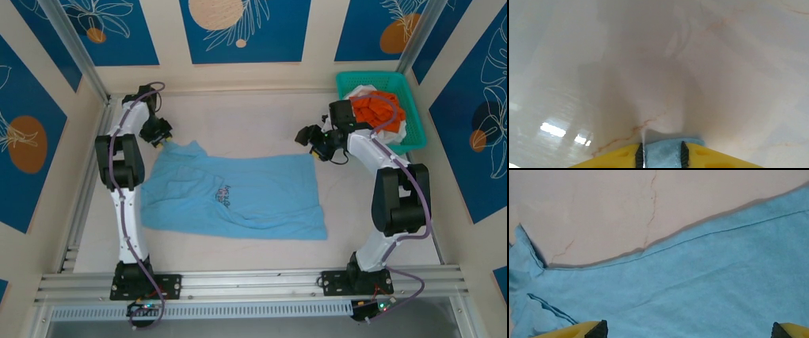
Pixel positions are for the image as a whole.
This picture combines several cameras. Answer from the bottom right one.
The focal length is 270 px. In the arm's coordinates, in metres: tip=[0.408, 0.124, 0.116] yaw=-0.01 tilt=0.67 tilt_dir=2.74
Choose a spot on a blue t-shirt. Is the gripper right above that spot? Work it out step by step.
Blue t-shirt: pixel (743, 300)
Spot straight below the gripper: (783, 262)
Error right in the picture ≈ -0.027 m
Error up in the picture ≈ -0.034 m
Picture right, in the arm's axes = (cos(yaw), sin(yaw)) = (cos(-0.01), sin(-0.01)) = (1.000, -0.010)
Picture up, in the arm's axes = (-sin(yaw), cos(yaw)) = (0.010, 1.000)
Move = error right × picture right + error up × picture up = -0.027 × (1.000, -0.010) + (-0.034) × (0.010, 1.000) = (-0.027, -0.034) m
Target = tip + move = (0.408, 0.124) + (-0.027, -0.034) = (0.381, 0.090) m
Length of the move = √((-0.027)² + (-0.034)²) = 0.043 m
Lined up (within 0.02 m)? 0.043 ≥ 0.02, so no
